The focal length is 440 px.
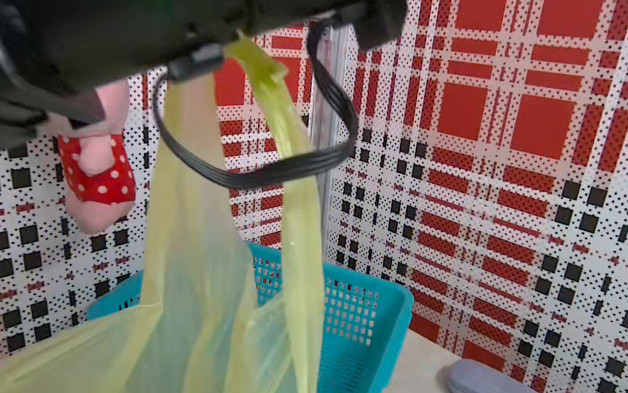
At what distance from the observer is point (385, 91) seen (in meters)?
0.73

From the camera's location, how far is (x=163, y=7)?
0.373 feet

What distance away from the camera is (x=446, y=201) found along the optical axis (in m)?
0.69

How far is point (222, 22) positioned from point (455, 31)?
0.59 metres

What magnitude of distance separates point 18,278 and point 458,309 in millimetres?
630

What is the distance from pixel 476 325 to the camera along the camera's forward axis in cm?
69.0

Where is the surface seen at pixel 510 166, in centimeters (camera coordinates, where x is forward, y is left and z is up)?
(61.4, -27.7, 3.8)

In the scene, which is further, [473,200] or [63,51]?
[473,200]

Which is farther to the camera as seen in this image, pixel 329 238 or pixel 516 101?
pixel 329 238

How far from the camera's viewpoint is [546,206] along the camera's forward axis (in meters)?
0.59

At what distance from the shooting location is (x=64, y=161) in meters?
0.47

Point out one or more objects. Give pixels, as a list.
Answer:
- teal mesh basket (360,334)

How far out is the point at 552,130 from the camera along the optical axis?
569mm

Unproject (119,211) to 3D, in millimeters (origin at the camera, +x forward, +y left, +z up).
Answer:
(478, 211, -16)

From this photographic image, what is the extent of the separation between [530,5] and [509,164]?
19.1 cm

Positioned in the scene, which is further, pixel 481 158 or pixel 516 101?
pixel 481 158

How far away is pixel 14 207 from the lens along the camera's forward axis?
51.4 centimetres

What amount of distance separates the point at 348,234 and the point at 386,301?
24.3 cm
